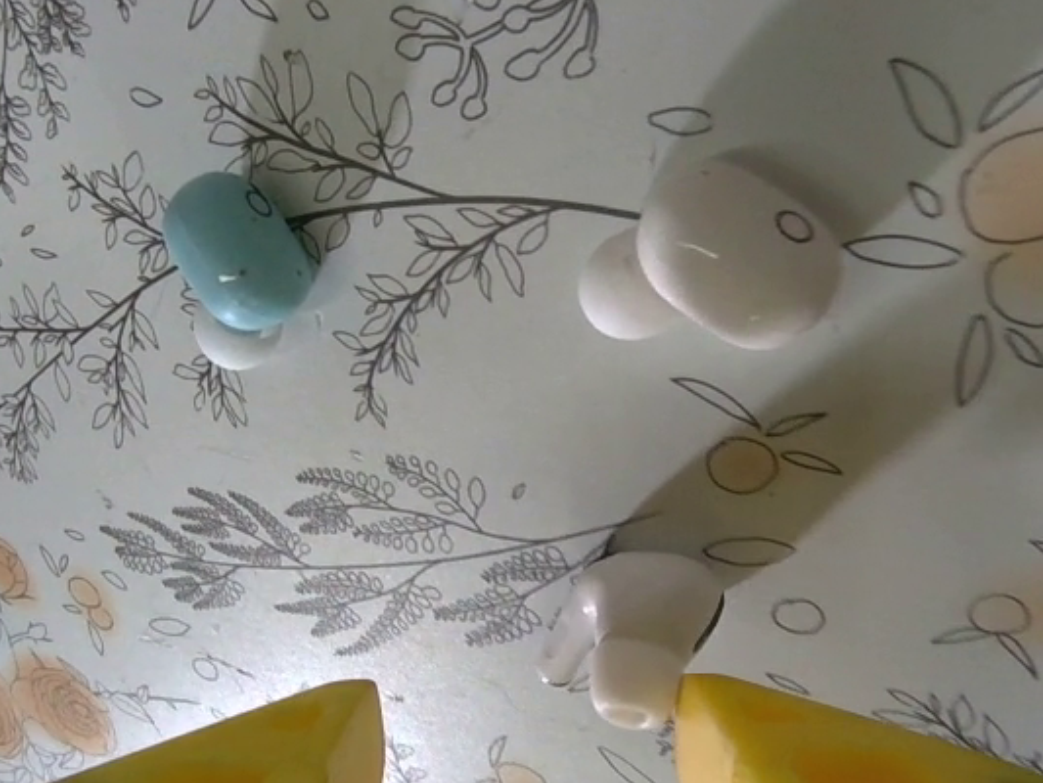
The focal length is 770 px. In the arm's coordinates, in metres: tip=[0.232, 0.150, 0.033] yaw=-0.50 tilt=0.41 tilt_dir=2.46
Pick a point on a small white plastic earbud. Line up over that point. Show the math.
Small white plastic earbud: at (633, 641)
Spot straight below the gripper: (574, 635)
Offset right in the picture ≈ 0.010 m
Offset up in the picture ≈ 0.005 m
Picture right, in the arm's axes = (cos(yaw), sin(yaw)) = (cos(-0.50), sin(-0.50)) = (0.878, -0.479)
Picture up, in the arm's axes = (-sin(yaw), cos(yaw)) = (0.479, 0.878)
Move = offset right * picture right + offset up * picture up = 0.010 * (0.878, -0.479) + 0.005 * (0.479, 0.878) = (0.011, 0.000) m
Target = tip + move = (0.232, 0.150) + (0.011, 0.000) = (0.243, 0.150) m
Distance to move = sqrt(0.011^2 + 0.000^2) = 0.011 m
Lined up before the move (within 0.02 m)? 0.011 < 0.02, so yes
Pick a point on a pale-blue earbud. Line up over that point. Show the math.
Pale-blue earbud: at (239, 247)
Spot straight below the gripper: (574, 635)
Offset right in the picture ≈ -0.043 m
Offset up in the picture ≈ 0.053 m
Picture right, in the arm's axes = (cos(yaw), sin(yaw)) = (cos(-0.50), sin(-0.50)) = (0.878, -0.479)
Picture up, in the arm's axes = (-sin(yaw), cos(yaw)) = (0.479, 0.878)
Move = offset right * picture right + offset up * picture up = -0.043 * (0.878, -0.479) + 0.053 * (0.479, 0.878) = (-0.012, 0.067) m
Target = tip + move = (0.232, 0.150) + (-0.012, 0.067) = (0.220, 0.217) m
Distance to move = sqrt((-0.012)^2 + 0.067^2) = 0.068 m
Lined up before the move (within 0.02 m)? 0.068 >= 0.02, so no
